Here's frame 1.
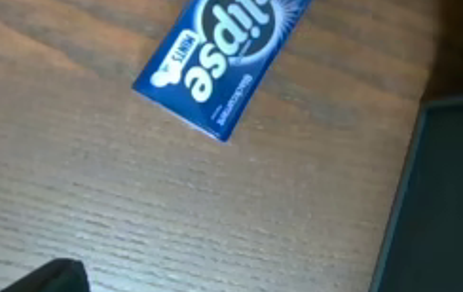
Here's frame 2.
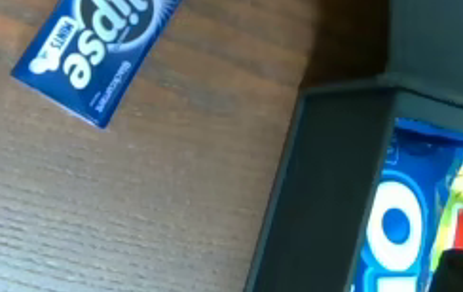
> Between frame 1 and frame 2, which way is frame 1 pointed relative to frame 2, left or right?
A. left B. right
A
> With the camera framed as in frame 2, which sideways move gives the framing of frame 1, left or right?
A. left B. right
A
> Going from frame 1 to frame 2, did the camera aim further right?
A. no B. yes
B
